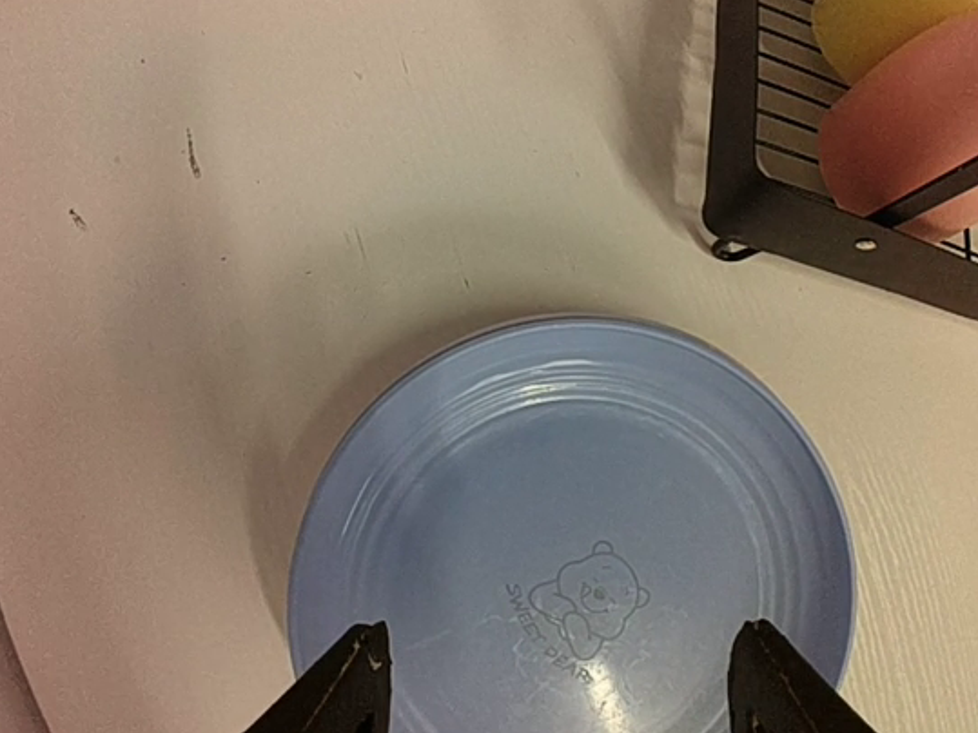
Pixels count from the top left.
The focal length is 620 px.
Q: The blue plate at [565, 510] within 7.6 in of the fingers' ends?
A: yes
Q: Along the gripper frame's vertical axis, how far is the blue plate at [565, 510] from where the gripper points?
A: down by 2.2 in
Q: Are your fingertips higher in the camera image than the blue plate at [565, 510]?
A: no
